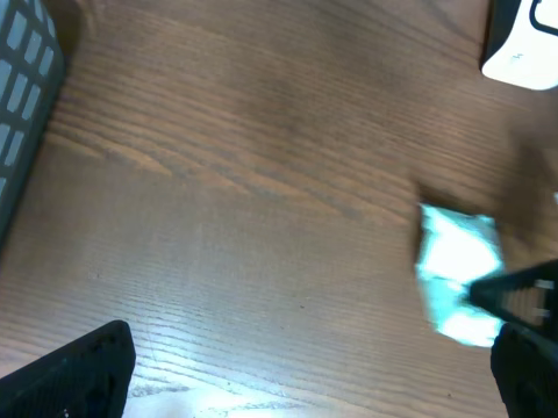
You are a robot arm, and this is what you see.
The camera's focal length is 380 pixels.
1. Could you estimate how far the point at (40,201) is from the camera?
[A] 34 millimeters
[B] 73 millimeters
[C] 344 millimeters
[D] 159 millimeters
C
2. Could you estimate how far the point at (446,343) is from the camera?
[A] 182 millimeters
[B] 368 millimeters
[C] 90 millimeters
B
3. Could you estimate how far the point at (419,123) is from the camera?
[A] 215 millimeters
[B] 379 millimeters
B
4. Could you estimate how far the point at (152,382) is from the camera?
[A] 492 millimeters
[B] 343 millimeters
B
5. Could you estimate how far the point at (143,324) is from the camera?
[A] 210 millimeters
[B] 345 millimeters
B
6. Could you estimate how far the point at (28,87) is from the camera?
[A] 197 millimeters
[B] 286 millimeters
B
